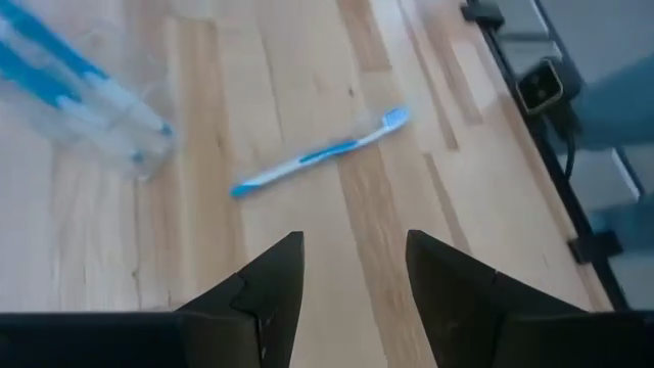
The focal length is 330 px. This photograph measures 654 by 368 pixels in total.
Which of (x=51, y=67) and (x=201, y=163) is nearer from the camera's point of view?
(x=51, y=67)

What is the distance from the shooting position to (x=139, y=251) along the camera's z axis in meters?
0.236

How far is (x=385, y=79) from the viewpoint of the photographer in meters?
0.346

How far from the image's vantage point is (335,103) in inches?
12.65

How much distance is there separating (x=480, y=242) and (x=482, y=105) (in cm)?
15.7

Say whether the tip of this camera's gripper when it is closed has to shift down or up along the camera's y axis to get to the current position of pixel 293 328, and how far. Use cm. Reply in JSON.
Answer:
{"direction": "down", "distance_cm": 1.8}

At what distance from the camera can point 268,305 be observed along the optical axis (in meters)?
0.062

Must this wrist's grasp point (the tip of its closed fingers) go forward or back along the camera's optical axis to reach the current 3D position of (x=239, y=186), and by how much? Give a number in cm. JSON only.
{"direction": "forward", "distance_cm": 15.8}

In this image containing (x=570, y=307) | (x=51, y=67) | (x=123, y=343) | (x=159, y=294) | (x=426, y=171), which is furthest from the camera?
(x=426, y=171)

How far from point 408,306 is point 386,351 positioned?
38mm

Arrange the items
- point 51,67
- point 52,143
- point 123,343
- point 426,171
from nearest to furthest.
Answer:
point 123,343 < point 51,67 < point 52,143 < point 426,171

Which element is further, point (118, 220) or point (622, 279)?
point (622, 279)

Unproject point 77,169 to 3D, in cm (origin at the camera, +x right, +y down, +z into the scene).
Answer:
(-19.0, -1.4, 24.7)

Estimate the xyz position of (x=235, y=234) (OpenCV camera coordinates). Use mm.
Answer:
(-72, 37, 256)

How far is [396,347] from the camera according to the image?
0.251m

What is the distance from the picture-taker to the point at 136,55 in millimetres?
293

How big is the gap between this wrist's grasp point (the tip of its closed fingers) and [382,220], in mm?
181

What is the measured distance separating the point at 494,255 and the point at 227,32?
330 mm

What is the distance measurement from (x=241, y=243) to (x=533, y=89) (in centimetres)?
33.8

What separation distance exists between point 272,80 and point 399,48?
151 mm

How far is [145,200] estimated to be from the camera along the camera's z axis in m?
0.250

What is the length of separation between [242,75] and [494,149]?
264 mm

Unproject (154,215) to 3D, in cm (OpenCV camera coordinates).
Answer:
(-13.1, 2.1, 24.7)

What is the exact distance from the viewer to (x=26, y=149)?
0.244 metres

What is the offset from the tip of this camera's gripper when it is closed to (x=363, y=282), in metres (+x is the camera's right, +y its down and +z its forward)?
(0.017, 0.057, 0.154)

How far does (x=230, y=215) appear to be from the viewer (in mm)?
260

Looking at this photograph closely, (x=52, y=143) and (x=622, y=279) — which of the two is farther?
(x=622, y=279)
